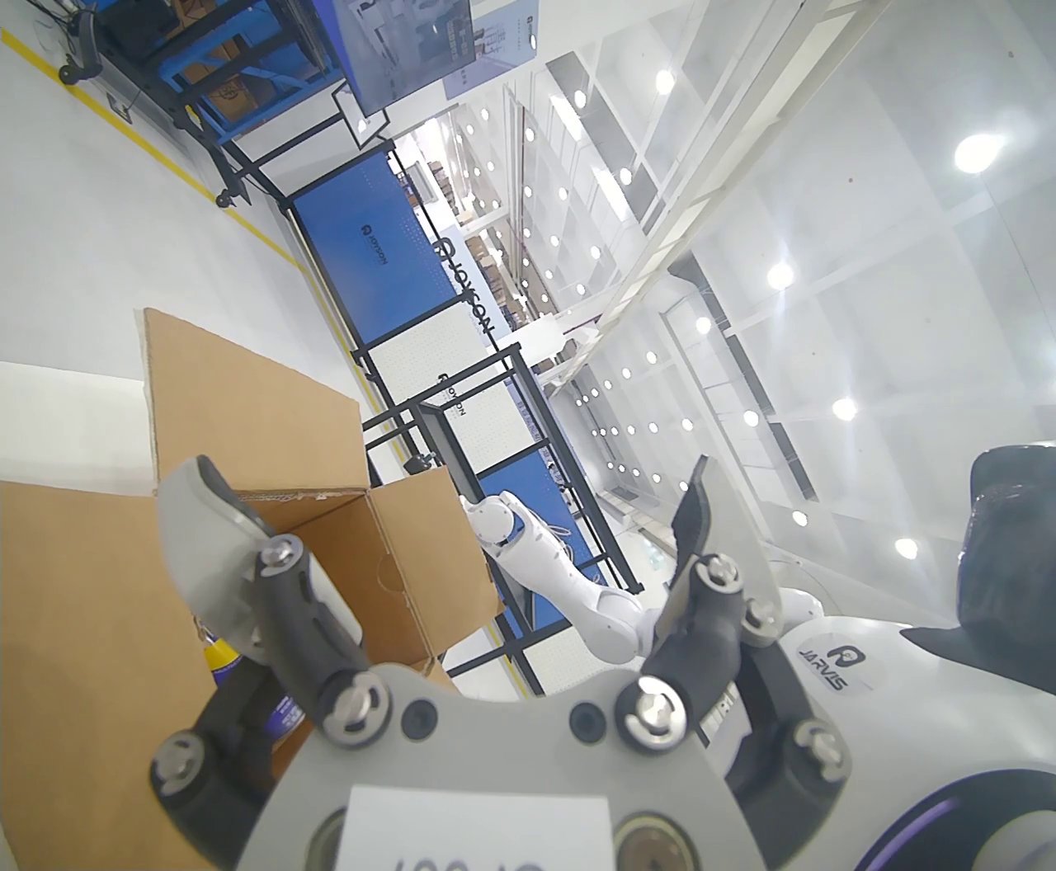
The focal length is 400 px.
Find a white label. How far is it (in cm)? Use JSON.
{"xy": [834, 657], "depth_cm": 39.7}
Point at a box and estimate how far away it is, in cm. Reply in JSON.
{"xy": [104, 670], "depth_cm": 14.3}
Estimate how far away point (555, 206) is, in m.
6.295
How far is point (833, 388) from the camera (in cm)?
472.9
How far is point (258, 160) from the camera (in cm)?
269.7
